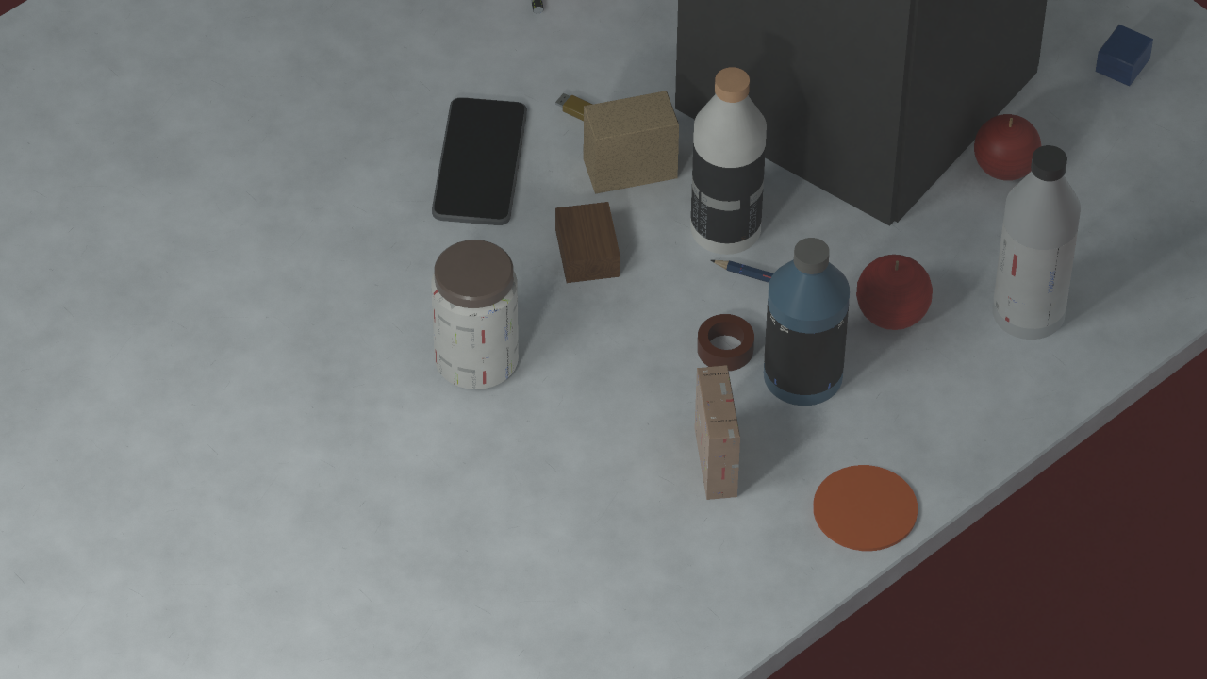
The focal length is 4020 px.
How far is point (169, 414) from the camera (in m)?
3.505
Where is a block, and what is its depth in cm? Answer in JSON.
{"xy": [1124, 55], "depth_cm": 374.7}
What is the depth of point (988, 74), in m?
3.663
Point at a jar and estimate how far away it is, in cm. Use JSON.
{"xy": [474, 314], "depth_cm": 344.0}
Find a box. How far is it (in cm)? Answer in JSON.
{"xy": [631, 141], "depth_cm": 362.8}
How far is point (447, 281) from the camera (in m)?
3.439
